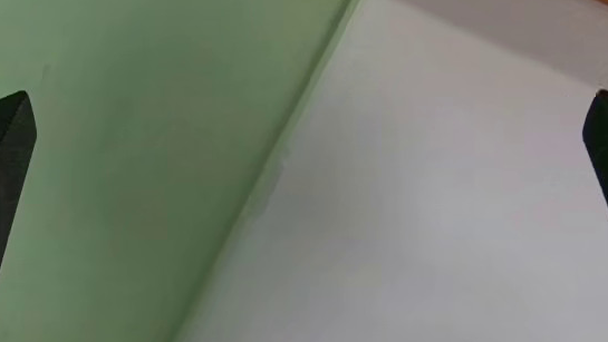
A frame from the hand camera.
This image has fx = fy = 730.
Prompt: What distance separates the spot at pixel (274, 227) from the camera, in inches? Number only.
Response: 11.4

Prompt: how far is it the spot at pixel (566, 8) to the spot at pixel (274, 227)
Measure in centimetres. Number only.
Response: 16.7

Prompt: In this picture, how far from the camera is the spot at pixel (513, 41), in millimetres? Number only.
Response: 326

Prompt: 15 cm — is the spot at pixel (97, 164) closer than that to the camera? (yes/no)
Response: no

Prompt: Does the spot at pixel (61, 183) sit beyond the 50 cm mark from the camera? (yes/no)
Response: no

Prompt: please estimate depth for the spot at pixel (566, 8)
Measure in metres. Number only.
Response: 0.333

